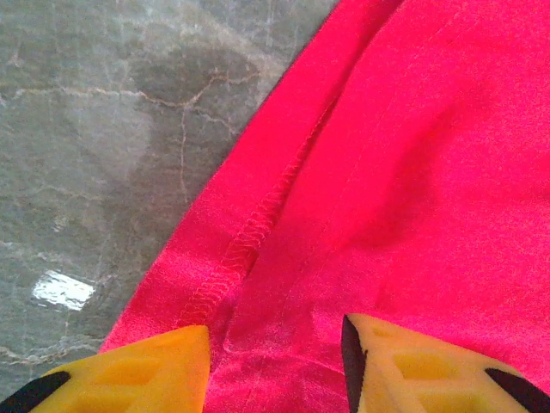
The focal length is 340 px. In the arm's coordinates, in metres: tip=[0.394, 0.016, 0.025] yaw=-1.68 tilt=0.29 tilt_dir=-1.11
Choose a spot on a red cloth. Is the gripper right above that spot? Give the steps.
Red cloth: pixel (387, 178)
Going straight down, the gripper lands at: (269, 316)
Offset right in the image ≈ 0.036 m
Offset up in the image ≈ 0.040 m
Image right, in the arm's axes = (cos(yaw), sin(yaw)) = (cos(-1.68), sin(-1.68)) = (-0.109, -0.994)
Image up, in the arm's axes = (-sin(yaw), cos(yaw)) = (0.994, -0.109)
Move = offset right × image right + offset up × image up = 0.036 × (-0.109, -0.994) + 0.040 × (0.994, -0.109) = (0.036, -0.040) m
Goal = tip + move = (0.394, 0.016) + (0.036, -0.040) = (0.430, -0.024) m
Distance to move = √(0.036² + (-0.040)²) = 0.054 m
Lined up (within 0.02 m)? 0.054 ≥ 0.02, so no
